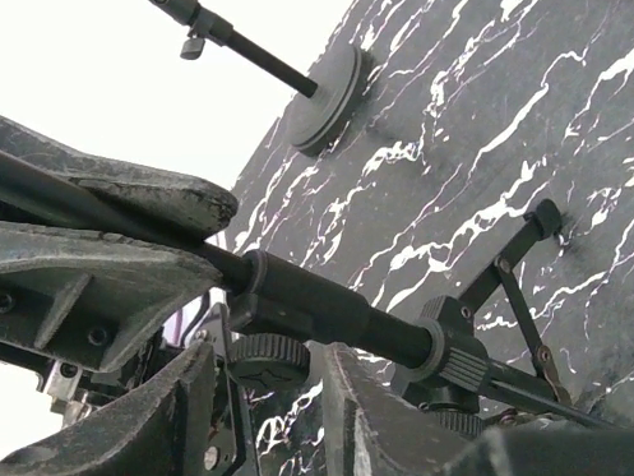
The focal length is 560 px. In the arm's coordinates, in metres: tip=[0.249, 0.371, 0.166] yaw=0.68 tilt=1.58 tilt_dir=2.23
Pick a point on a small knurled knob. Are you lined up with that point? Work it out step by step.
Small knurled knob: pixel (268, 364)
Spot straight below the gripper: (265, 353)
Offset right in the image ≈ 0.005 m
Offset up in the image ≈ -0.008 m
Image right, in the arm's axes = (cos(yaw), sin(yaw)) = (cos(0.68), sin(0.68)) = (0.778, 0.629)
Image up, in the arm's axes = (-sin(yaw), cos(yaw)) = (-0.629, 0.778)
Move = offset right · image right + offset up · image up = 0.005 · (0.778, 0.629) + (-0.008) · (-0.629, 0.778) = (0.009, -0.003) m
New position = tip + move = (0.249, 0.371) + (0.009, -0.003) = (0.258, 0.368) m
Length of the move = √(0.009² + (-0.003)²) = 0.009 m
Lined up (within 0.02 m)? 0.009 < 0.02, so yes
